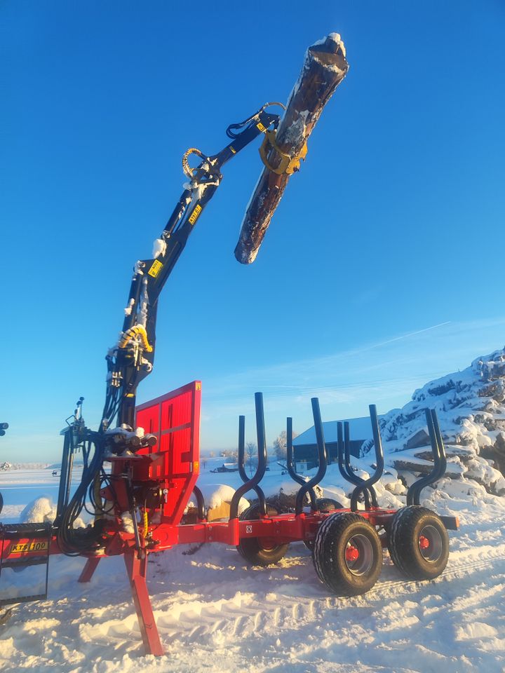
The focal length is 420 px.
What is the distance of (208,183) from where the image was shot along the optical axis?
6.49m

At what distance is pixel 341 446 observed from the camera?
8.66 metres

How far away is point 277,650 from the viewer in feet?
11.9

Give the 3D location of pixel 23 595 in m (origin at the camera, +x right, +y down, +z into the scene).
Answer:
(-2.87, 3.25, 5.24)

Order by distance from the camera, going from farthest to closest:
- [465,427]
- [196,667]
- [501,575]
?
[465,427], [501,575], [196,667]

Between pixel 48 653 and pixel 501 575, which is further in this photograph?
pixel 501 575

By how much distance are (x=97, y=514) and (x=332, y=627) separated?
8.98 ft

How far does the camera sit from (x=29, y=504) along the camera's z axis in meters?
7.59

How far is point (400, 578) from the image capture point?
5.82m

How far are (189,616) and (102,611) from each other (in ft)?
3.17

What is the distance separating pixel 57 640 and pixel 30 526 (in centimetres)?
113

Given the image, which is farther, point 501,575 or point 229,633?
point 501,575

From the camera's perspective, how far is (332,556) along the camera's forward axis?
500cm

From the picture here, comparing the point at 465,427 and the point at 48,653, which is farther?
the point at 465,427

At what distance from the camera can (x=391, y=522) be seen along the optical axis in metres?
6.16

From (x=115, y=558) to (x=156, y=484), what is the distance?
346 centimetres

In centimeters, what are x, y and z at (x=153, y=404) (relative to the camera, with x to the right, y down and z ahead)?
(-134, 91, 564)

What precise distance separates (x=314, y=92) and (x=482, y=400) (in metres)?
16.7

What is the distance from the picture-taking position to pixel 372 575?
522 centimetres

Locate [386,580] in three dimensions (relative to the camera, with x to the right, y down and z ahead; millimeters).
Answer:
(1845, 3347, 5730)

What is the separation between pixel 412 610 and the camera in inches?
178

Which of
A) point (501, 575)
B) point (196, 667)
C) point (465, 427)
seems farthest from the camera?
point (465, 427)

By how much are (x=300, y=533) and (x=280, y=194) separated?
4.37 meters
